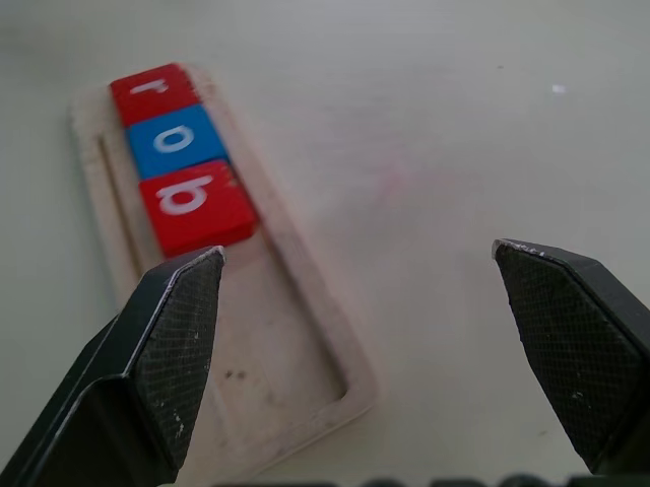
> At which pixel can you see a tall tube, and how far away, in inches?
no tall tube visible
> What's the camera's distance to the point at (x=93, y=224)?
6 inches
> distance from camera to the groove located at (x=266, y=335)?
5 inches
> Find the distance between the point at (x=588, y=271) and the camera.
3 inches
